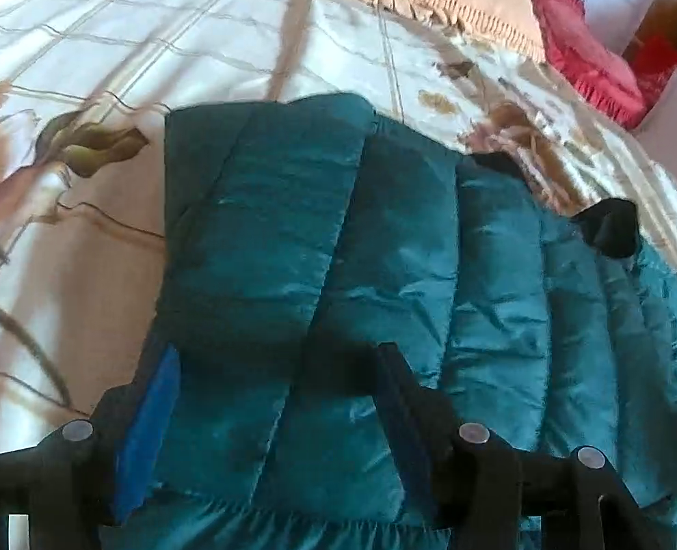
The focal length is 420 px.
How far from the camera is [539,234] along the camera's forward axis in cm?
19.1

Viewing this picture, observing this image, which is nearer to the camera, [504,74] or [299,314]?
[299,314]

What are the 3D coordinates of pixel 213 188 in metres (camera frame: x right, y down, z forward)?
(-0.051, -0.036, 0.164)

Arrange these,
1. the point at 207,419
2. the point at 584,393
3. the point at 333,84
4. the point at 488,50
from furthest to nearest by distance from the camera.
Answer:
the point at 488,50 > the point at 333,84 > the point at 584,393 > the point at 207,419

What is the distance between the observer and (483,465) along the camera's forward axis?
0.234 feet

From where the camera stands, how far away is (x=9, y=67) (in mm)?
229

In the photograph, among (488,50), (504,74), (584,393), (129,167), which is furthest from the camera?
(488,50)

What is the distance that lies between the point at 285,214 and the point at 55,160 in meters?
0.15

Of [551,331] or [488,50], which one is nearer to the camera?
[551,331]

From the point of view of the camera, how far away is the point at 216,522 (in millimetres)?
111

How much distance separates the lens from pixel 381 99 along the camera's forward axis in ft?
1.11

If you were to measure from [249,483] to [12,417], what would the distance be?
0.332 feet

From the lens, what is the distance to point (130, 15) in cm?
31.7

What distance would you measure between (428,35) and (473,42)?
0.32m

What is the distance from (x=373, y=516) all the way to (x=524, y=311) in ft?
0.31

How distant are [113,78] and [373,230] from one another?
239 millimetres

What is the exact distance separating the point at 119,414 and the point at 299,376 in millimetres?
64

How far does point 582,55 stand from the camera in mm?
725

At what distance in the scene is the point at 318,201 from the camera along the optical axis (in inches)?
6.41

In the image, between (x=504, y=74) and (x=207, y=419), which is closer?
(x=207, y=419)

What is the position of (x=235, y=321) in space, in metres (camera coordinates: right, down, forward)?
(-0.033, 0.015, 0.134)

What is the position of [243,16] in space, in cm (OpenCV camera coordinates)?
(-9.0, -26.6, 36.6)

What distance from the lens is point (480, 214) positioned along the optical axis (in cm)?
17.9
